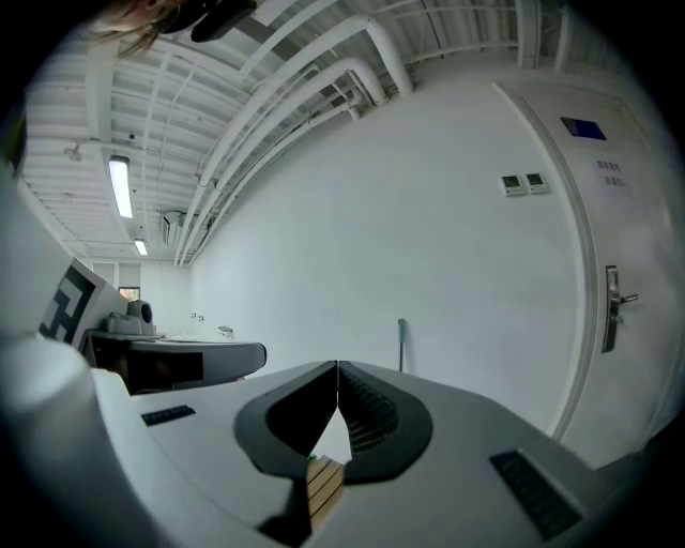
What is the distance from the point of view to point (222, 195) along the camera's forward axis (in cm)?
155.8

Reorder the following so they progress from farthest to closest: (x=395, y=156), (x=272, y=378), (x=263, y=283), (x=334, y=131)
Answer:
1. (x=263, y=283)
2. (x=334, y=131)
3. (x=395, y=156)
4. (x=272, y=378)

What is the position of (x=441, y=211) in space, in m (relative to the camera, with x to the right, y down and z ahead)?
(0.399, -0.264, 0.556)

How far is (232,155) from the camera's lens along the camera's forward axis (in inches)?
42.15

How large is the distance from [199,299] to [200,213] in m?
1.808

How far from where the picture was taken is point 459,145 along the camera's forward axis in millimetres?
489

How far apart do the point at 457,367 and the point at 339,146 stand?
4.278ft

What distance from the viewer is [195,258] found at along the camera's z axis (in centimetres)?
295.2

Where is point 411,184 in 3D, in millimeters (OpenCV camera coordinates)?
(309, -410, 620)

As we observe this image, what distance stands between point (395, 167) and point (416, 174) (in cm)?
11.5

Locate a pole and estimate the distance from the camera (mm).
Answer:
(401, 333), 625 mm

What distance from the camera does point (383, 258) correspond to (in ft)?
2.263

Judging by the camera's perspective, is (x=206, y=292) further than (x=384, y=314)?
Yes

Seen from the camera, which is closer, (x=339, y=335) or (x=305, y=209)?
(x=339, y=335)

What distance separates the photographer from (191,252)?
2.808 metres

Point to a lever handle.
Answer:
(614,304)

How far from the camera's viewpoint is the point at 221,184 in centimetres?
128.3

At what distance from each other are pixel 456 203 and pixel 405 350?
2.065 ft

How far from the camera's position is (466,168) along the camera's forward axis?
487mm
